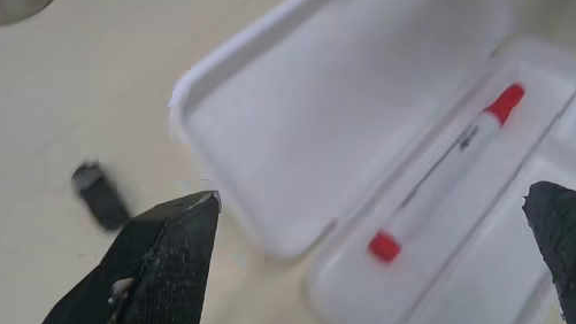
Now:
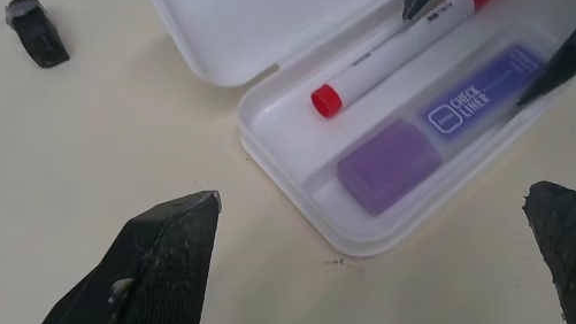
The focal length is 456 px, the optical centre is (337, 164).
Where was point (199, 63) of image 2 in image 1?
[267, 236]
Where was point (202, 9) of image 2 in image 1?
[269, 188]
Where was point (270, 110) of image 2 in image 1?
[335, 268]
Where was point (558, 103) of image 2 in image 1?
out of view
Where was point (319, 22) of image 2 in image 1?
[368, 169]
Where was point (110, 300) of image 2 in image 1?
on the gripper
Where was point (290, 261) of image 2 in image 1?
out of view
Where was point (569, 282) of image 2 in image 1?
on the gripper
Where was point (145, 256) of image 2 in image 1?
on the gripper
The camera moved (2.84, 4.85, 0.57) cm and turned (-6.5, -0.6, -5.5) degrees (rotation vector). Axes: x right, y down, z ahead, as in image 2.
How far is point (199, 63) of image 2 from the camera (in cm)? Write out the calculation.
Same point in image 1: (267, 236)
Lens distortion: small
Without the rotation = (267, 236) rotated by (6.5, 0.6, 5.5) degrees = (269, 177)
Parallax in y = 177 - 63 = 114 px
Pixels from centre = 177 - 164 = 13 px
Depth = (focal length * move down - pixels from centre * move ahead) / parallax = (456 * 4.85 - 13 * 0.57) / 114 = (2211.6 - 7.41) / 114 = 2204.19 / 114 = 19.3 cm
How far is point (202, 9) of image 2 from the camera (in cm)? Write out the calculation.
Same point in image 1: (269, 188)
Lens distortion: small
Without the rotation = (269, 188) rotated by (6.5, 0.6, 5.5) degrees = (274, 130)
Parallax in y = 130 - 9 = 121 px
Pixels from centre = 130 - 164 = -34 px
Depth = (focal length * move down - pixels from centre * move ahead) / parallax = (456 * 4.85 - (-34) * 0.57) / 121 = (2211.6 - (-19.38)) / 121 = 2230.98 / 121 = 18.4 cm
